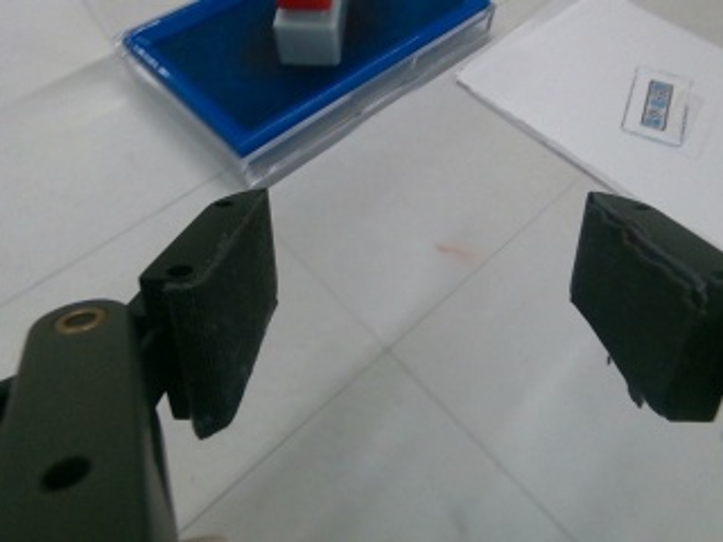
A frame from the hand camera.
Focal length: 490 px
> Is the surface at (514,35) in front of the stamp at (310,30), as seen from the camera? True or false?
False.
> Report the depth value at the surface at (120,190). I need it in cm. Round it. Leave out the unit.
18
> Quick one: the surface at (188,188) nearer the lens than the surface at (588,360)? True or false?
False.
